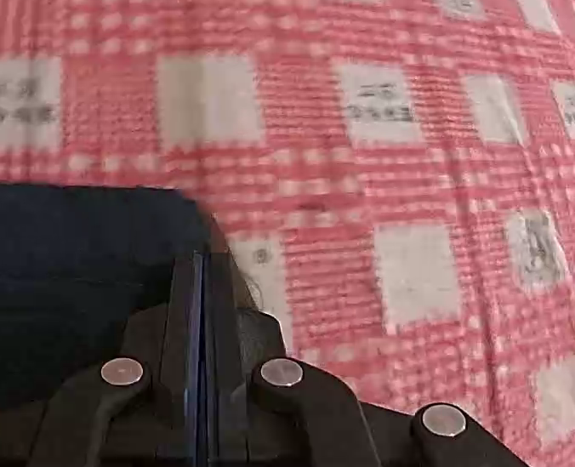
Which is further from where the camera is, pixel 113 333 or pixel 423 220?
pixel 423 220

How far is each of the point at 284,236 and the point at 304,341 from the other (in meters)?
0.035

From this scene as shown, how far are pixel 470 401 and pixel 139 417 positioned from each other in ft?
0.445

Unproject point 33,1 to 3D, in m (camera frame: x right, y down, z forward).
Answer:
(-0.094, -0.084, 0.163)

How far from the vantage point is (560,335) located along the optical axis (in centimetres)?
19.8

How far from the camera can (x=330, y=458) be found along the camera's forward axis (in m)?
0.069

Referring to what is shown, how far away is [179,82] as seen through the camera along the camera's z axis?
174 millimetres

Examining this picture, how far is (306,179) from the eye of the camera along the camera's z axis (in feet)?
0.583

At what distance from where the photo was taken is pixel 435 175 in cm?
19.4

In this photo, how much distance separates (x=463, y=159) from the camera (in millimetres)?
201

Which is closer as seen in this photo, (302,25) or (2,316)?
(2,316)

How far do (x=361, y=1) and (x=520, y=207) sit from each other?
111mm

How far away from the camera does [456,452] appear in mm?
73

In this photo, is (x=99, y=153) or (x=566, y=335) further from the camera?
(x=566, y=335)

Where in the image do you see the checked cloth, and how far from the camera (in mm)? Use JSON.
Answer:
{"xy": [395, 111], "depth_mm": 196}

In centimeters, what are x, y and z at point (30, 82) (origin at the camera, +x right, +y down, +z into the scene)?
(-8.7, -4.9, 15.6)

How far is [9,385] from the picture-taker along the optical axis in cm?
11.8

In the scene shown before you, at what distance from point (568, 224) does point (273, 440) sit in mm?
190
